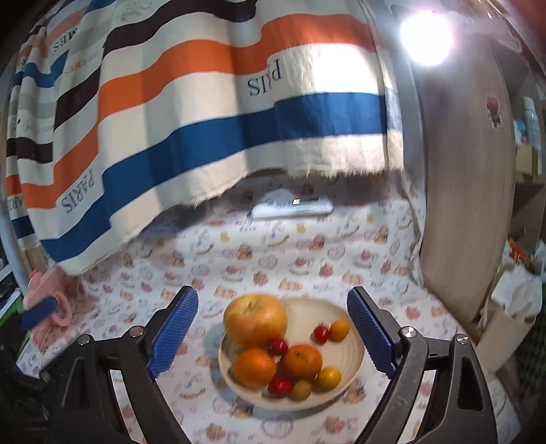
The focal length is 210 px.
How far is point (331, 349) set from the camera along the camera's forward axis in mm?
246

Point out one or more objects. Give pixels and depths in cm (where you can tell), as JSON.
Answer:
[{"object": "wooden panel", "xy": [468, 191]}, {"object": "white remote", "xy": [293, 207], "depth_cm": 34.8}, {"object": "large yellow-red apple", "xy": [256, 319], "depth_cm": 23.3}]

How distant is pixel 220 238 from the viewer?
359mm

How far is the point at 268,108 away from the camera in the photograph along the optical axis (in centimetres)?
32.7

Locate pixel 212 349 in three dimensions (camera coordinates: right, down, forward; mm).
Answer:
(-93, 184, 276)

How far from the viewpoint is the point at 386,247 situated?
0.371 m

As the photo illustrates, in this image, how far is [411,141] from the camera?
32.8 centimetres

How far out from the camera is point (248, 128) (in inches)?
13.42

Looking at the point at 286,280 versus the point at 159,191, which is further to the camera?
the point at 286,280

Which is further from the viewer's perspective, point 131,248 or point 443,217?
point 131,248

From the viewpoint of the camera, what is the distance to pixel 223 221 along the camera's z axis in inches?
15.04

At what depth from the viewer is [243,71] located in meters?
0.295

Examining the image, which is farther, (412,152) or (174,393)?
(412,152)

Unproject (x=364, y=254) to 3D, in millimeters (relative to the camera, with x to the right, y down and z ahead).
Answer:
(179, 47, 382)

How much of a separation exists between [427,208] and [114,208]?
550 mm

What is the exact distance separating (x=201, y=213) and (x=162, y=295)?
209 mm

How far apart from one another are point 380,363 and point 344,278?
363 millimetres

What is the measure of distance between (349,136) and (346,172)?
5.2 centimetres
